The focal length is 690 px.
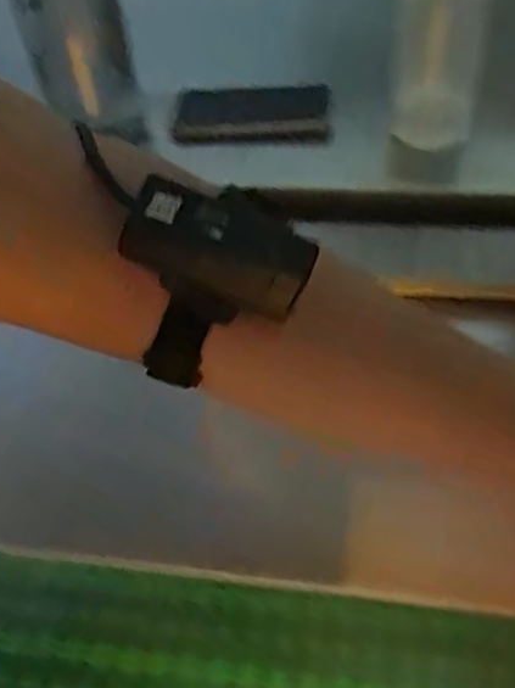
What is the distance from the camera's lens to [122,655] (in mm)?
405

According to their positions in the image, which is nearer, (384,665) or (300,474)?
(384,665)

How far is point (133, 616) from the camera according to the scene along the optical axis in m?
0.42

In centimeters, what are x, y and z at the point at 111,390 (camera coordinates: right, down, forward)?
(-13.5, 4.3, 64.0)

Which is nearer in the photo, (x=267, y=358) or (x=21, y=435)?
(x=267, y=358)

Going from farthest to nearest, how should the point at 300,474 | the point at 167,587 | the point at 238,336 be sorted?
1. the point at 300,474
2. the point at 167,587
3. the point at 238,336

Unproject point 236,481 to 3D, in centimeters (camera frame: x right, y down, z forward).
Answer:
(-1.9, 12.5, 62.8)

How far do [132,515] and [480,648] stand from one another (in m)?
0.37

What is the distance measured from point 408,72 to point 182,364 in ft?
1.65

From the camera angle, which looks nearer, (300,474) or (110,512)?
(300,474)

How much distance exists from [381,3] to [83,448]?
49.7 centimetres

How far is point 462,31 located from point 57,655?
0.61 metres

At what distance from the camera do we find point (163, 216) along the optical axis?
0.26 metres

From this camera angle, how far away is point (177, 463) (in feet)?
2.11

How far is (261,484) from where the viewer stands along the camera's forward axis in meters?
0.62

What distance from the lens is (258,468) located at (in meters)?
0.62

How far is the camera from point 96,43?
582 millimetres

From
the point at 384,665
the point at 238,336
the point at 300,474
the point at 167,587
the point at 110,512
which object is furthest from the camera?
the point at 110,512

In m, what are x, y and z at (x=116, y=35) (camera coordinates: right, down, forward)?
(-0.120, -0.262, 0.584)

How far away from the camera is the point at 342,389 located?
315 mm

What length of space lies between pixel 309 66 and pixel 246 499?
51.4 centimetres

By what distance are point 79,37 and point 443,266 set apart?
1.220 feet

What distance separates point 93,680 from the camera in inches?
15.65
